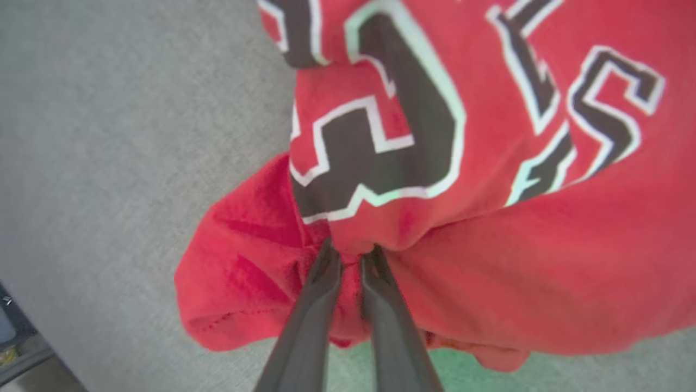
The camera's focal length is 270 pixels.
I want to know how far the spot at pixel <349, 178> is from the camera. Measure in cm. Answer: approximately 6.9 cm
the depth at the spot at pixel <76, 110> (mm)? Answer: approximately 110 mm
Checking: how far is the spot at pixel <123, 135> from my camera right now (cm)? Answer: approximately 11.0 cm
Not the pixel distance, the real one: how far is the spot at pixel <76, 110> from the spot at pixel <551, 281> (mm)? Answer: approximately 195 mm
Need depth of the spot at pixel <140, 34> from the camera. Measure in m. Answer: approximately 0.105 m
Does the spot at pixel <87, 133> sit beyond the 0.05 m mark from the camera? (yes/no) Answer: yes
